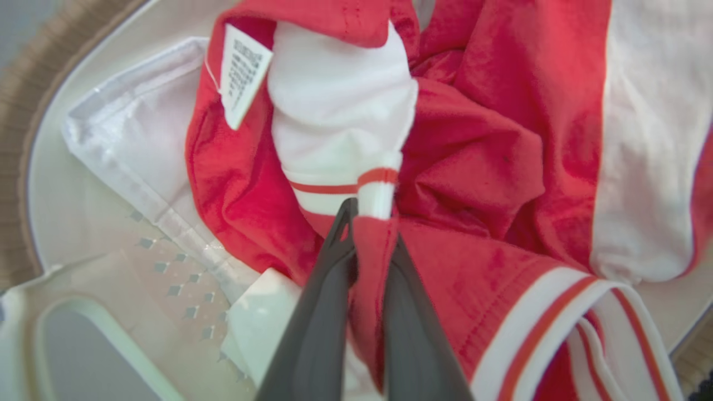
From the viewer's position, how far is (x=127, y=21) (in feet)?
0.276

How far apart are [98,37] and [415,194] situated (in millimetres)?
130

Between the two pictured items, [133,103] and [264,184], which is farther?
[264,184]

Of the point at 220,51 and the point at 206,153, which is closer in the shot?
the point at 220,51

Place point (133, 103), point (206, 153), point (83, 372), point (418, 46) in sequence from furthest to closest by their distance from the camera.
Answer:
point (418, 46)
point (206, 153)
point (133, 103)
point (83, 372)

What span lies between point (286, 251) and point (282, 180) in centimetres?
3.6

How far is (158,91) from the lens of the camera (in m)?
0.102

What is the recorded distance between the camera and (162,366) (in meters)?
0.097

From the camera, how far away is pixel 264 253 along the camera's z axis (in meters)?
0.137

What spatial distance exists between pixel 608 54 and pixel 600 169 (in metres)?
0.050

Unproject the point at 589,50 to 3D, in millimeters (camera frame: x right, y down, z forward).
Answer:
(100, -61, 111)

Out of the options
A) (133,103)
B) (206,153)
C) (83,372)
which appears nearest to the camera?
(83,372)

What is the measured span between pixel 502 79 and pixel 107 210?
0.176 m

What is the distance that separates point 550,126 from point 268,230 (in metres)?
0.136

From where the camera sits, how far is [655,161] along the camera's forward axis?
0.106 m

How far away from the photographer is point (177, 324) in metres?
0.112

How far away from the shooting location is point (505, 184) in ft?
0.382

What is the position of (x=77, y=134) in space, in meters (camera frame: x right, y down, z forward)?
(-0.095, -0.019, 0.087)

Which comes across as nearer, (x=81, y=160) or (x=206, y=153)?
(x=81, y=160)

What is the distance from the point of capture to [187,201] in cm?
13.3

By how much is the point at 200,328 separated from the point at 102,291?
46 mm

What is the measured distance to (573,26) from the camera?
0.360 ft

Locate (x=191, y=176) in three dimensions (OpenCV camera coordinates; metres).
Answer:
(-0.076, -0.007, 0.123)
